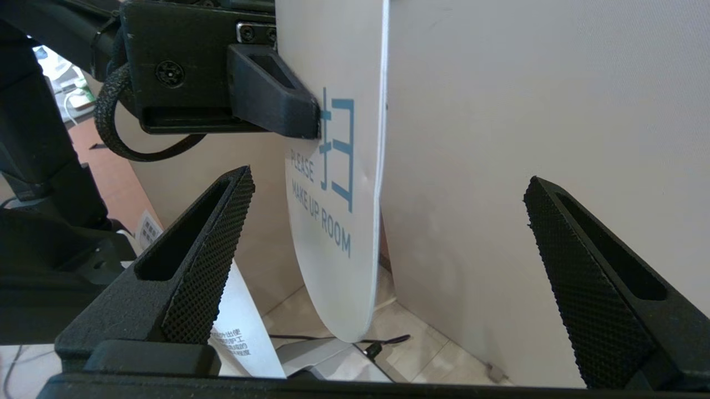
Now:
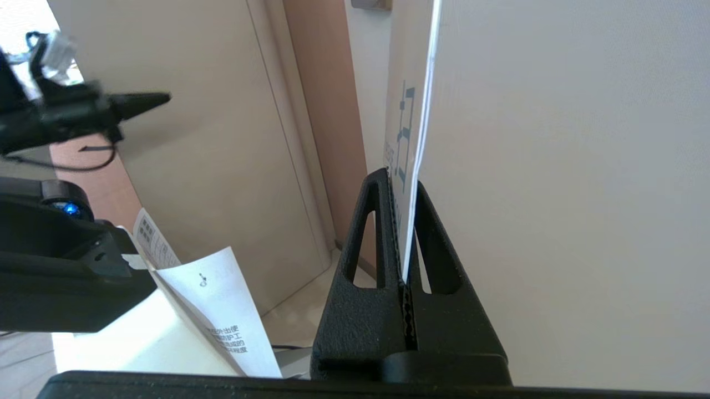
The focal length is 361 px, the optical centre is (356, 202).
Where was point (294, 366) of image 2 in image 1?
[306, 358]
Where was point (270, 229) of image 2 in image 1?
[279, 221]
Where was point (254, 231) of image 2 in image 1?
[263, 224]
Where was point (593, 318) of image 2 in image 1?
hidden
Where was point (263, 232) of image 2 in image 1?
[272, 225]
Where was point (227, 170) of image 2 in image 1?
[234, 165]
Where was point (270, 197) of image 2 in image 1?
[278, 190]
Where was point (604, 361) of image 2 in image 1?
hidden
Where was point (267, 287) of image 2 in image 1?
[278, 279]
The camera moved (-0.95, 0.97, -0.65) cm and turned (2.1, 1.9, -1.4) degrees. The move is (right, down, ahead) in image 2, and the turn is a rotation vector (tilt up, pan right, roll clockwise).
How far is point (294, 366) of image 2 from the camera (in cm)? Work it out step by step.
Match in image 1: (306, 358)
Lens distortion: small
Without the rotation = (306, 358) rotated by (-2.1, -1.9, 1.4) degrees = (289, 373)
Shift in y = 373 − 366 = 7 px, too small to triangulate
Depth ≈ 73.1 cm
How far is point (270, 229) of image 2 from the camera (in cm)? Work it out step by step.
Match in image 1: (279, 221)
Lens distortion: small
Without the rotation = (279, 221) rotated by (-2.1, -1.9, 1.4) degrees = (266, 232)
Shift in x = 266 − 270 = -4 px, too small to triangulate
Depth ≈ 90.5 cm
